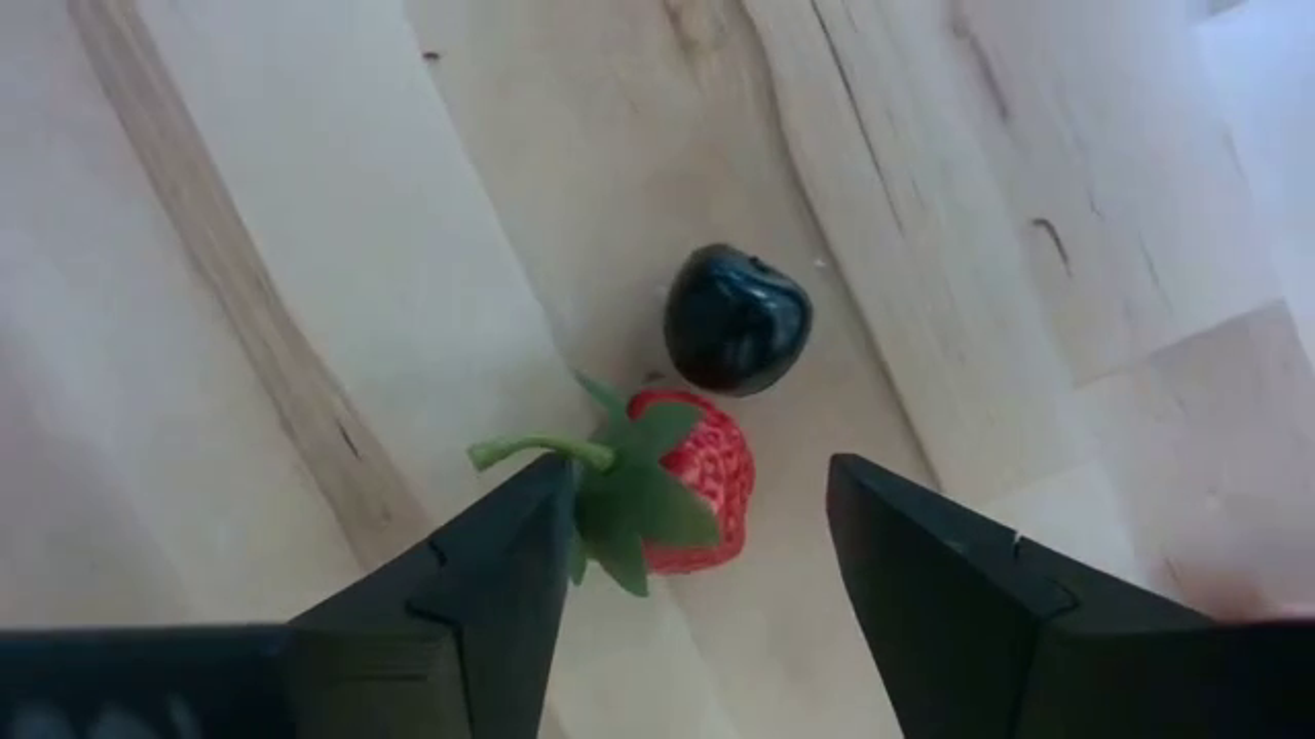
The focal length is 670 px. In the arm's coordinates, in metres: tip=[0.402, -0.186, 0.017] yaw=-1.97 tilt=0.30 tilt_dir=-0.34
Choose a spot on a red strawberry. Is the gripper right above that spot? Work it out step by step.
Red strawberry: at (689, 477)
Spot straight below the gripper: (718, 481)
Gap right in the picture ≈ -0.006 m
Gap up in the picture ≈ 0.001 m
Picture right, in the arm's axes = (cos(yaw), sin(yaw)) = (cos(-1.97), sin(-1.97)) = (-0.389, -0.921)
Picture up, in the arm's axes = (-sin(yaw), cos(yaw)) = (0.921, -0.389)
Move = gap right · picture right + gap up · picture up = -0.006 · (-0.389, -0.921) + 0.001 · (0.921, -0.389) = (0.003, 0.005) m
Target = tip + move = (0.402, -0.186) + (0.003, 0.005) = (0.405, -0.181) m
Length of the move = √(0.003² + 0.005²) = 0.006 m
Lined up (within 0.02 m)? 0.006 < 0.02, so yes
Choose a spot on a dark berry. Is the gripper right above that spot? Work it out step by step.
Dark berry: at (738, 319)
Spot straight below the gripper: (718, 481)
Gap right in the picture ≈ 0.003 m
Gap up in the picture ≈ 0.026 m
Picture right, in the arm's axes = (cos(yaw), sin(yaw)) = (cos(-1.97), sin(-1.97)) = (-0.389, -0.921)
Picture up, in the arm's axes = (-sin(yaw), cos(yaw)) = (0.921, -0.389)
Move = gap right · picture right + gap up · picture up = 0.003 · (-0.389, -0.921) + 0.026 · (0.921, -0.389) = (0.023, -0.013) m
Target = tip + move = (0.402, -0.186) + (0.023, -0.013) = (0.425, -0.199) m
Length of the move = √(0.023² + (-0.013)²) = 0.026 m
Lined up (within 0.02 m)? 0.026 ≥ 0.02, so no
